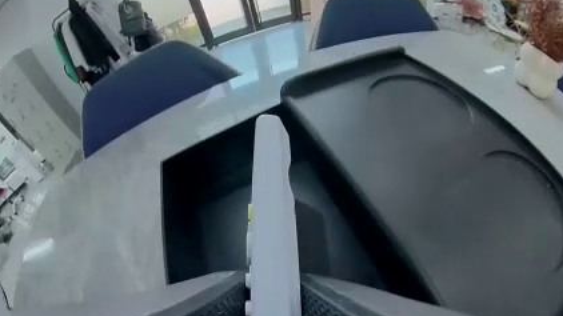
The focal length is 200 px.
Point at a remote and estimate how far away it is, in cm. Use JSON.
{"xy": [274, 230], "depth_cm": 9.6}
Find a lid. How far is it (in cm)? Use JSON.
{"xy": [455, 190], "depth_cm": 9.5}
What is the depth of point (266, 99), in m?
0.308
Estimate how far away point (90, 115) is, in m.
0.341
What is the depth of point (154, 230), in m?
0.207
